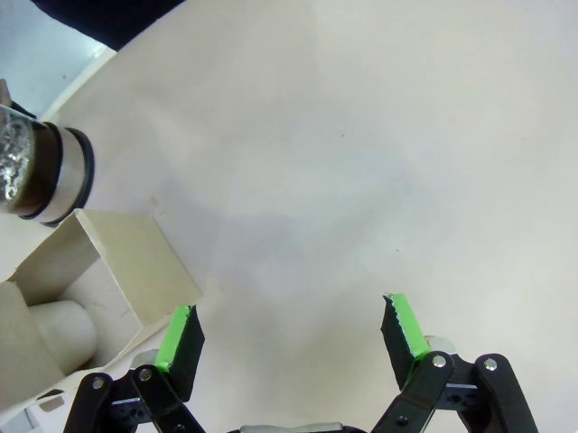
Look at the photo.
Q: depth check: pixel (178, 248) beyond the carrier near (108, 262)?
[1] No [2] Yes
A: [2] Yes
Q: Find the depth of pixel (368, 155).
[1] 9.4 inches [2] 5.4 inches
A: [1] 9.4 inches
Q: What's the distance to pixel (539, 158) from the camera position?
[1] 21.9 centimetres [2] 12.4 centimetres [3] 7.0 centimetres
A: [1] 21.9 centimetres
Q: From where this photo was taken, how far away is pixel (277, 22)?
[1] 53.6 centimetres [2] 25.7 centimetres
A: [2] 25.7 centimetres
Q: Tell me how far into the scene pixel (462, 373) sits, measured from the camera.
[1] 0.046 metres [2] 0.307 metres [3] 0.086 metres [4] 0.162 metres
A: [3] 0.086 metres
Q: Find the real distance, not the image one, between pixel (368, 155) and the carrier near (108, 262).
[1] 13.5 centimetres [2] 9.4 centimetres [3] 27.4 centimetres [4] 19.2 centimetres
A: [4] 19.2 centimetres
